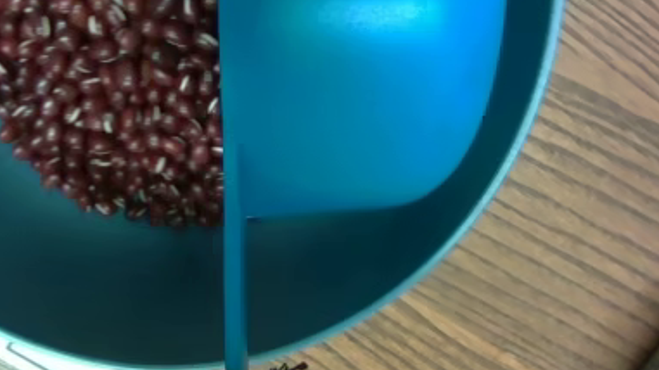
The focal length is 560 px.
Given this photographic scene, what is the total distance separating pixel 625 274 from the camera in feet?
0.854

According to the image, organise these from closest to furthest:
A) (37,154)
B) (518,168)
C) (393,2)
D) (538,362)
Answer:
(393,2), (37,154), (518,168), (538,362)

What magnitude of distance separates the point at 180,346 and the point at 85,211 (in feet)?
0.199

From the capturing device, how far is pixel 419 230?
0.456 feet

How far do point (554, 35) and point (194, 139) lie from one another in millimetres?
96

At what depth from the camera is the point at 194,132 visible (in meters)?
0.161

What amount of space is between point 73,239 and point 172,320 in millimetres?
44

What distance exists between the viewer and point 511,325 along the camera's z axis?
25.7 centimetres

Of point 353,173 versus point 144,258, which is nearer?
point 353,173

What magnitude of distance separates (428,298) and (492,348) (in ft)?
0.129

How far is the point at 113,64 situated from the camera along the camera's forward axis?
0.496 ft

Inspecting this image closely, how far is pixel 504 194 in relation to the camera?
24.4cm

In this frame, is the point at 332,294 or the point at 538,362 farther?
the point at 538,362

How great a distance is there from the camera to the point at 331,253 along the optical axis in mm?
154

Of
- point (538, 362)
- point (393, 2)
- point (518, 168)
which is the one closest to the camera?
point (393, 2)

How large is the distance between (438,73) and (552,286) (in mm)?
154

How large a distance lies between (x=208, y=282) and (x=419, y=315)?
0.120 meters

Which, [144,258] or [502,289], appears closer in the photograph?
[144,258]

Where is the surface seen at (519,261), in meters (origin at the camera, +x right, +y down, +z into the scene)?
(0.080, 0.033, 0.251)

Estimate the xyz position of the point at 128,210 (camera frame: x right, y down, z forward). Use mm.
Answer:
(-64, 8, 171)

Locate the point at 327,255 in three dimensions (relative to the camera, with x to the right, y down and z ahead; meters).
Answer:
(-0.001, 0.019, 0.154)

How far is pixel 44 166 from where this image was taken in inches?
6.35

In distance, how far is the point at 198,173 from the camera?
0.552ft
